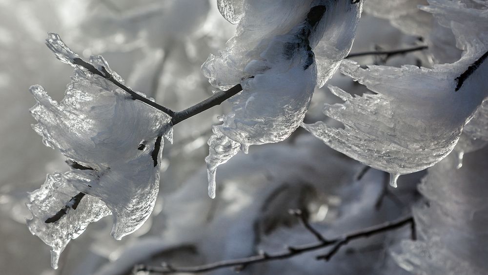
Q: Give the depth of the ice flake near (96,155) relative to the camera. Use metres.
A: It's 0.308 metres away.
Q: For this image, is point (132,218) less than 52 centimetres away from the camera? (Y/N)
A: Y
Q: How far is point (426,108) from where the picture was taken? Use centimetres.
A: That's 35.8 centimetres.
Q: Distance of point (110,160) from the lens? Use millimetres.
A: Somewhere near 312 millimetres.
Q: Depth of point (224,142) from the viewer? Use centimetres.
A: The camera is 32.3 centimetres from point (224,142).
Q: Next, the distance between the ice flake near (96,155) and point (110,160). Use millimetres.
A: Just about 8 millimetres.
